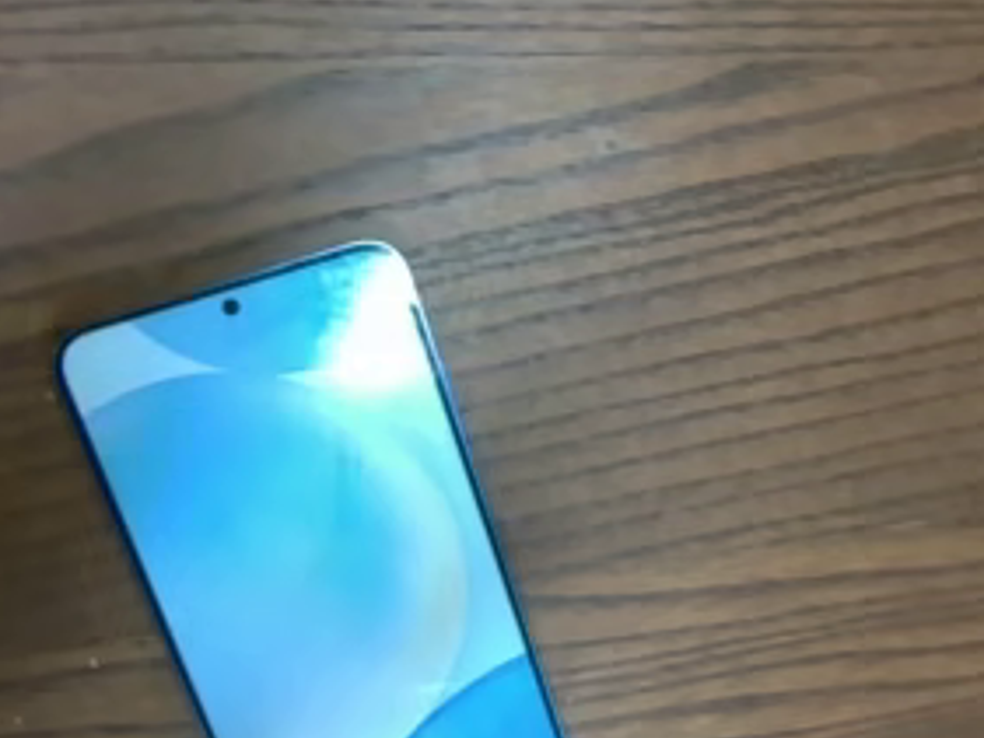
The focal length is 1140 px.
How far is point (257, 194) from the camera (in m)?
0.243
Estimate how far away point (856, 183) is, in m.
0.283
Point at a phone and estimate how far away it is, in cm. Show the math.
Position in the image: (264, 400)
Opposite edges: (180, 660), (494, 552)
Span in pixels = sqrt((494 - 180)**2 + (660 - 552)**2) = 332 px
Actual span ~ 7.2 cm
Distance = focal length * actual span / span in pixels = 1140 * 7.2 / 332 = 24.7 cm
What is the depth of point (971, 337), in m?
0.300
